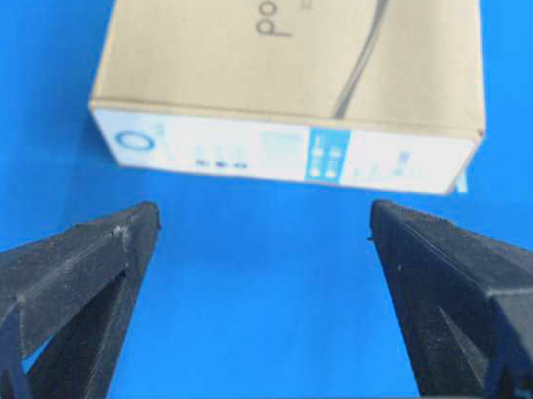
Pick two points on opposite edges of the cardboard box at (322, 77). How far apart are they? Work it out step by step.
True size ≈ 20.2 cm
Edge pixels: (97, 77), (483, 77)
Apparent size = 483 − 97 = 386 px
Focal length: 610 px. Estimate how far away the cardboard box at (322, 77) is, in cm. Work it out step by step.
Depth = focal length × true size / apparent size = 610 × 20.2 / 386 = 31.9 cm
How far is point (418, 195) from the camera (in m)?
0.37
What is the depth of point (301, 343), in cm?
33.8
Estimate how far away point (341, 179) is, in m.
0.37
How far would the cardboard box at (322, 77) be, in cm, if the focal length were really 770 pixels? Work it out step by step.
Depth = focal length × true size / apparent size = 770 × 20.2 / 386 = 40.3 cm
